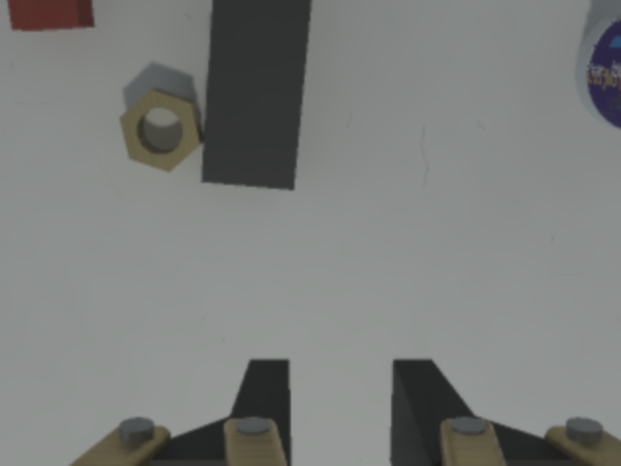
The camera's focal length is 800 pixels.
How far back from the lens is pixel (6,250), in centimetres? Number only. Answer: 37.5
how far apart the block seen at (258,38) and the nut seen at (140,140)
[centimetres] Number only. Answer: 7.0
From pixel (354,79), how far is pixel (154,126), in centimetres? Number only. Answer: 9.4
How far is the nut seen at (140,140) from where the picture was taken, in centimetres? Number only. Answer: 35.1
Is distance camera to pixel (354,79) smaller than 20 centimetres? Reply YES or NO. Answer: NO
